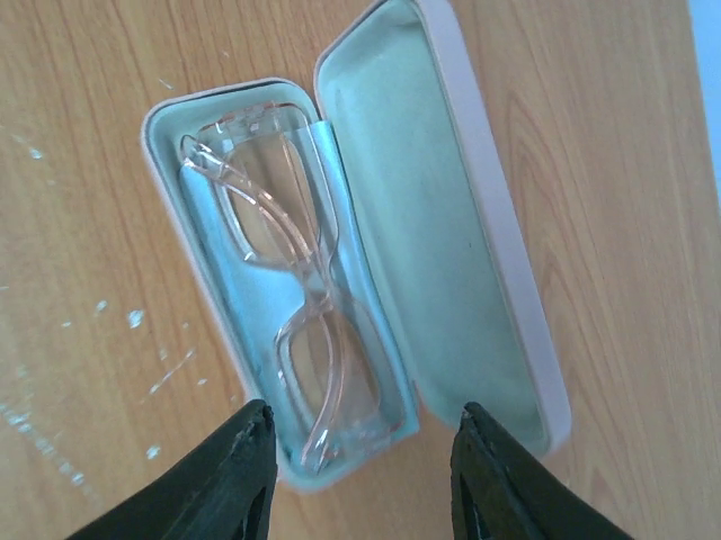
How far does the camera sit from the light blue cloth at pixel (257, 290)? Tell me briefly.
Depth: 7.1 inches.
What's the camera's distance to point (190, 155)? Tell me briefly.
6.7 inches, roughly.
Which is the closer of the two, point (537, 255) or the sunglasses at pixel (319, 295)? Tell me briefly.
The sunglasses at pixel (319, 295).
Depth of point (211, 459) from the viewer? Tell me briefly.
It's 2.5 inches away.
Depth reading at point (39, 192)? Tell me briefly.
Close to 6.0 inches.
Who's closer to the camera, point (404, 361) or point (38, 234)? Tell me briefly.
It's point (38, 234).
Between point (190, 155) and the sunglasses at pixel (319, 295), what's the distance? Tell me briefly.
Roughly 3.0 inches.
I'm wondering how far the light blue cloth at pixel (257, 290) is from point (445, 269). Tell me briefly.
Roughly 3.0 inches.
